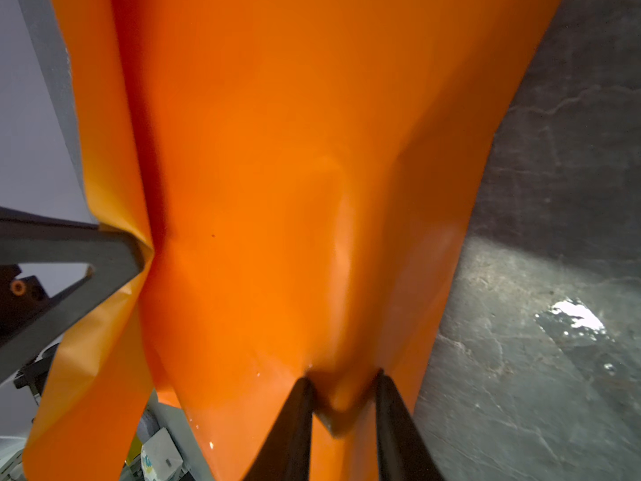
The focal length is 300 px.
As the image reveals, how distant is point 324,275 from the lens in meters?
0.075

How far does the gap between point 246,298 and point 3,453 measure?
420 mm

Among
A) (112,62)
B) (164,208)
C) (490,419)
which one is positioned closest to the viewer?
(112,62)

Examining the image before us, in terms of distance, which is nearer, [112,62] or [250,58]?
[250,58]

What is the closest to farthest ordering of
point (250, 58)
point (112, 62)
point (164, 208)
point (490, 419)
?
1. point (250, 58)
2. point (112, 62)
3. point (164, 208)
4. point (490, 419)

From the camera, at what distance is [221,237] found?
10.2 cm

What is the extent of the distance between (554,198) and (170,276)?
6.09 inches

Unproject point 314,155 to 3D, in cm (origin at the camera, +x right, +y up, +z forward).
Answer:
(-0.1, 1.7, 6.3)

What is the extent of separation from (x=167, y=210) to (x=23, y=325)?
0.198ft

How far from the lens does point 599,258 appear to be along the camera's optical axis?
0.093 meters

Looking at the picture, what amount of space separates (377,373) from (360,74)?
7.5 centimetres

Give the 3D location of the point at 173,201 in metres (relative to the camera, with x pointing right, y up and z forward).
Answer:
(-0.055, 0.014, 0.117)

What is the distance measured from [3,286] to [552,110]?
21.5 cm

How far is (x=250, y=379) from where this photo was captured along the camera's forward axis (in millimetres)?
121

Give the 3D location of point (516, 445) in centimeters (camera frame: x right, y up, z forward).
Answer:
(9.3, -9.1, 14.0)

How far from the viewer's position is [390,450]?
6.8 cm

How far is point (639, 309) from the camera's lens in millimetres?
91

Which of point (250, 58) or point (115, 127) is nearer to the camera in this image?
point (250, 58)

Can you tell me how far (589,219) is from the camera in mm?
91

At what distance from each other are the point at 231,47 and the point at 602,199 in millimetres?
115

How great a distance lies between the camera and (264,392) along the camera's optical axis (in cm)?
11.5

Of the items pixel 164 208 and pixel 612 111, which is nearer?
pixel 612 111

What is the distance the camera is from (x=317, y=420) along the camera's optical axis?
8.9 centimetres
